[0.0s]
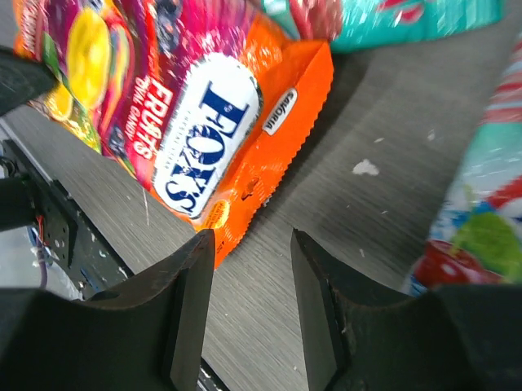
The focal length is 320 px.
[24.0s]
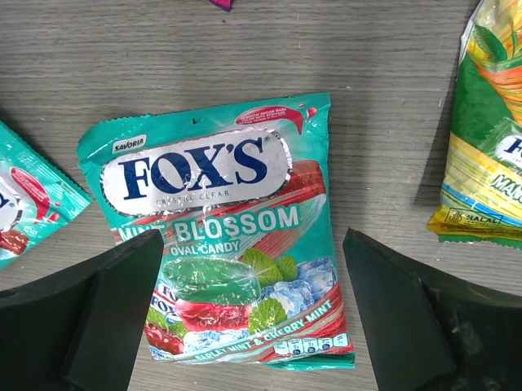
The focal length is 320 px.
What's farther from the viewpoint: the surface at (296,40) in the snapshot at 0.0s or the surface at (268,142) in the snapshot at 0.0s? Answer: surface at (268,142) in the snapshot at 0.0s
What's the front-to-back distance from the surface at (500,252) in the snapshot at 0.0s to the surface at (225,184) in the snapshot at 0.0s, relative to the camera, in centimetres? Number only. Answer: 7.4
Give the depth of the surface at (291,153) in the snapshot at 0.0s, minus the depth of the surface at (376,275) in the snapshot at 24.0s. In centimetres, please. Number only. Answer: 2.9
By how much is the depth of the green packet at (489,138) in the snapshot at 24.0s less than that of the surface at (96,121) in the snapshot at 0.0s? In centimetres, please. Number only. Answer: 4.3
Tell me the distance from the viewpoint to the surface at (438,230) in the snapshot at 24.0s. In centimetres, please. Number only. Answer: 14.8
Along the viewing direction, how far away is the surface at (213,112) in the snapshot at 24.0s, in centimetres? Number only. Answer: 16.3
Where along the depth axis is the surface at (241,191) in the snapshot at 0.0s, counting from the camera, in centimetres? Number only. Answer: 15.9
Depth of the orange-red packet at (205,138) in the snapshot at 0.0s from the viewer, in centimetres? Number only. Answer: 14.7
